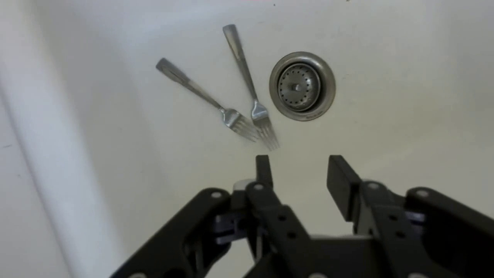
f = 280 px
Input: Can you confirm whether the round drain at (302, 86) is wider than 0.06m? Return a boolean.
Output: true
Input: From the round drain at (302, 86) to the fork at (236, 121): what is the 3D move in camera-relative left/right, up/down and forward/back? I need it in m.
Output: left by 0.111, down by 0.061, back by 0.034
